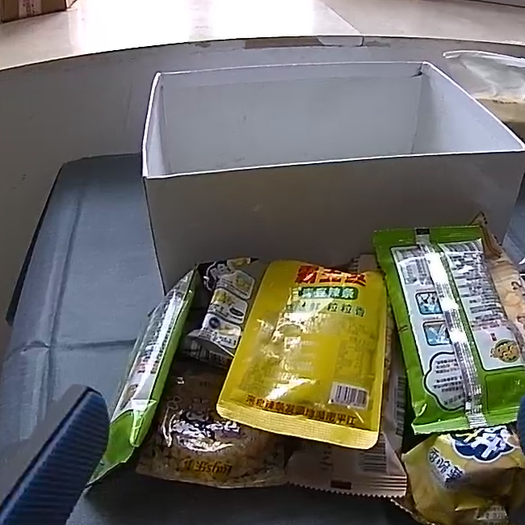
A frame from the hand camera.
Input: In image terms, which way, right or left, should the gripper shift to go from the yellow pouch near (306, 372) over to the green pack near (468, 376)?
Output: right
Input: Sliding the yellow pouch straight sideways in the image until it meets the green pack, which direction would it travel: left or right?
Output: right
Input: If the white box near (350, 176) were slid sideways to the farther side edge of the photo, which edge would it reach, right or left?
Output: left
